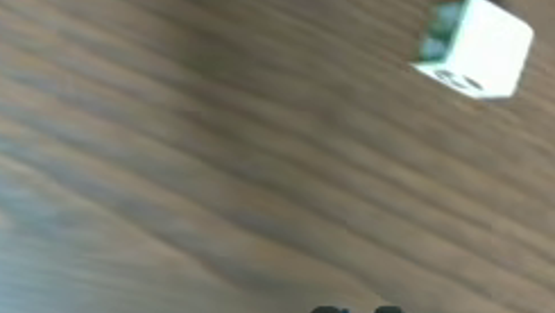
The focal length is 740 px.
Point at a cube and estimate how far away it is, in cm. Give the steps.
Position in the image: (479, 37)
Edges: (430, 23), (521, 69)
Size in pixels = sqrt((521 - 430)^2 + (69 - 23)^2) = 102 px
Physical size: about 4.1 cm
Depth = focal length * physical size / size in pixels = 740 * 4.1 / 102 = 29.7 cm
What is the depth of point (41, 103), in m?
0.247
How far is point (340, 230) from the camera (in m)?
0.288
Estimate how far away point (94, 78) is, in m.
0.254
